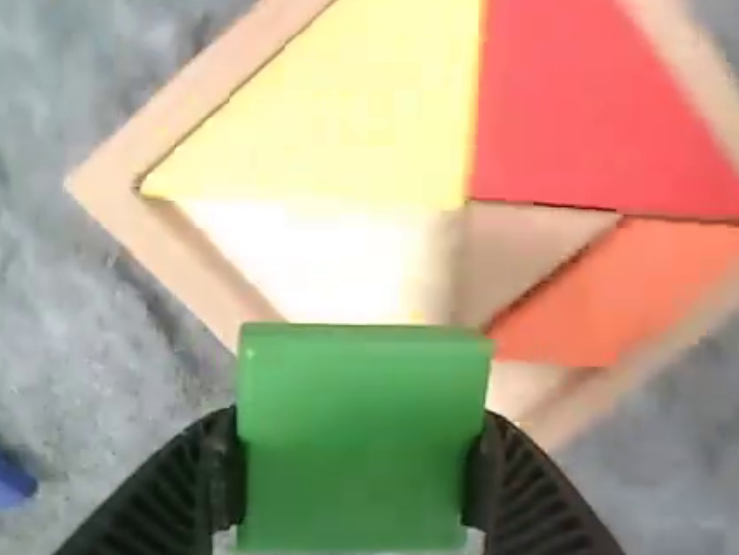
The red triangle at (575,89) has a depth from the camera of 165mm.
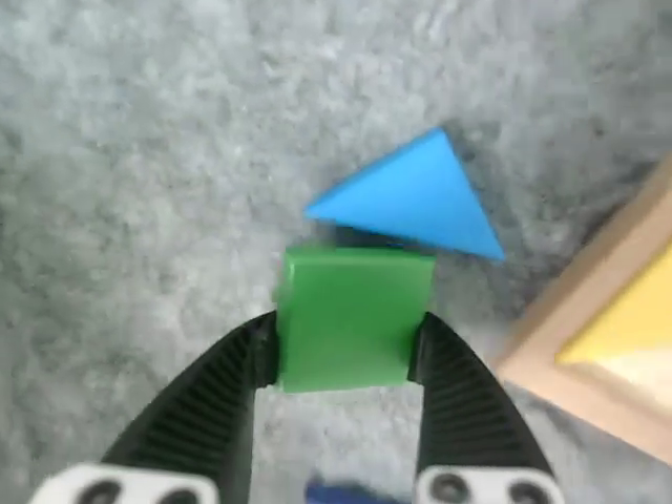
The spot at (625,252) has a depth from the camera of 109mm.
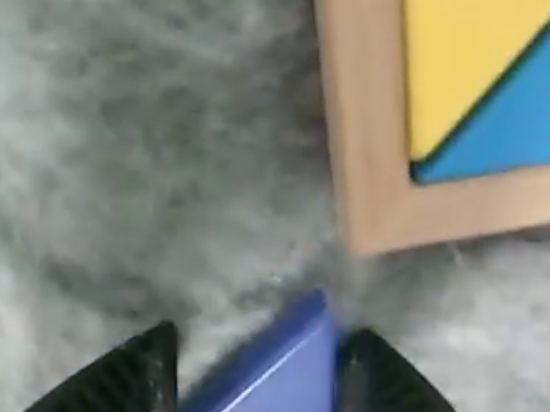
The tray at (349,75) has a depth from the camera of 91mm.
